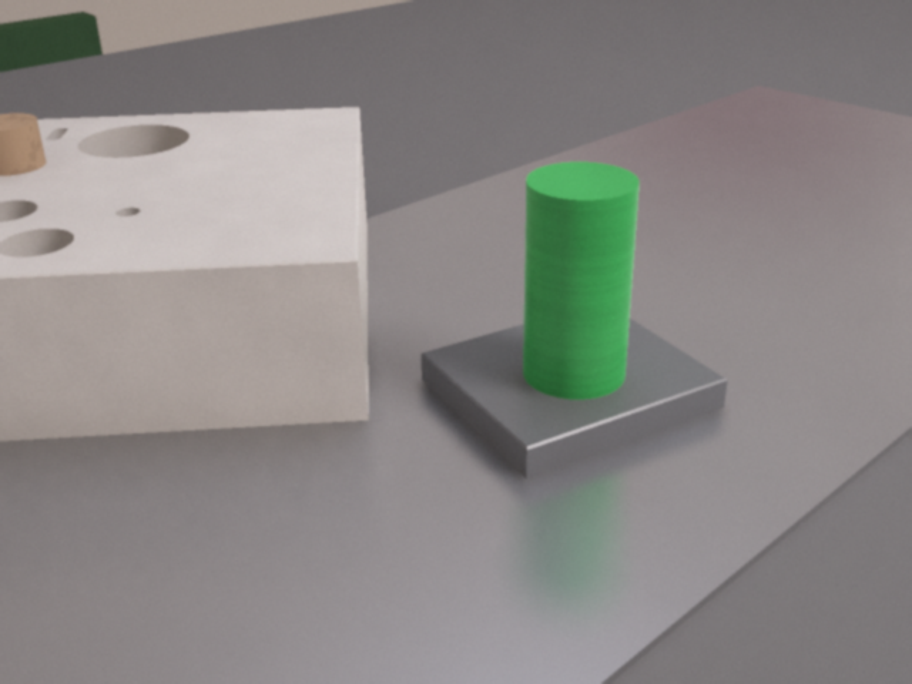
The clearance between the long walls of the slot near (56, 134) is 0.5 centimeters.
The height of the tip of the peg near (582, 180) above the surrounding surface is 5.4 centimeters.
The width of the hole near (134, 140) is 3.6 centimeters.
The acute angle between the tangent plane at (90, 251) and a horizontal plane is 0 degrees.
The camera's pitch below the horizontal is 29 degrees.
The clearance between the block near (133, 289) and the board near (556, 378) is 1.5 centimeters.
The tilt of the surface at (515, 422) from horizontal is 1 degree.
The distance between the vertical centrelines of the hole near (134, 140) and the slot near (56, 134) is 3.0 centimeters.
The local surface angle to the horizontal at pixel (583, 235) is 90 degrees.
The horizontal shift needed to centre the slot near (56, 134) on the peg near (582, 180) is 19.2 centimeters.
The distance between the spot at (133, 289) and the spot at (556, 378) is 10.7 centimeters.
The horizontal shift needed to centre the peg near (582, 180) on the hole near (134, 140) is 16.4 centimeters.
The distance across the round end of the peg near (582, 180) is 2.7 centimeters.
